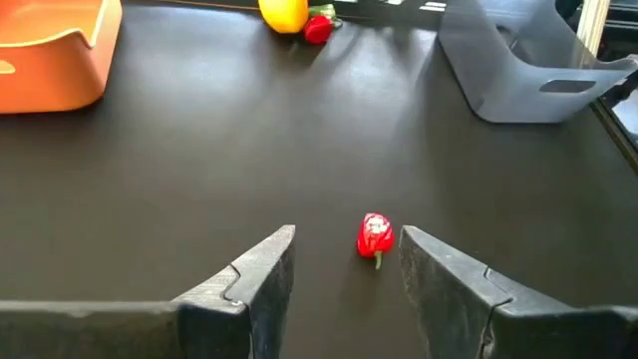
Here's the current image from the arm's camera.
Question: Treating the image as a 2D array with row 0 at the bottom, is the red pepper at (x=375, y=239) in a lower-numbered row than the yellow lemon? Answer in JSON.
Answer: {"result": "yes"}

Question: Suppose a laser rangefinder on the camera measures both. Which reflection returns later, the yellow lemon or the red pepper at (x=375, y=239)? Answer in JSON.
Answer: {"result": "the yellow lemon"}

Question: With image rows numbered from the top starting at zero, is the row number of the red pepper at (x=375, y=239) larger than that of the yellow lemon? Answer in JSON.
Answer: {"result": "yes"}

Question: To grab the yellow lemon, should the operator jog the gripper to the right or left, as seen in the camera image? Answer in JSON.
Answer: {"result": "left"}

